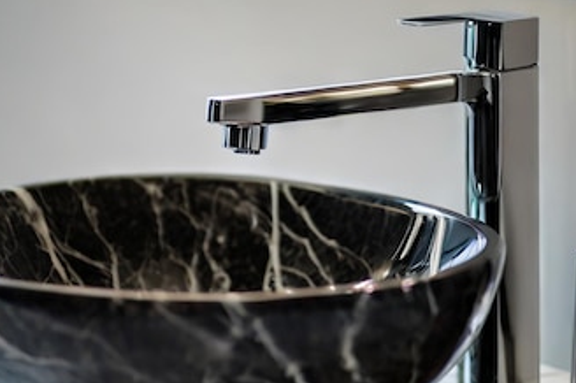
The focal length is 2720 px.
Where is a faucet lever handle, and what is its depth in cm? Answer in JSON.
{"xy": [492, 37], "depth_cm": 185.6}
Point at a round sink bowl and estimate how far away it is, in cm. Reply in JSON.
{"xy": [194, 313], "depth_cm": 164.0}
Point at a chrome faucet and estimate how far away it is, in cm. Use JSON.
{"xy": [485, 176], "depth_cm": 187.7}
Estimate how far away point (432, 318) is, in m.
1.683
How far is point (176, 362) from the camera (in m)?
1.653
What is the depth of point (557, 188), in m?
1.980
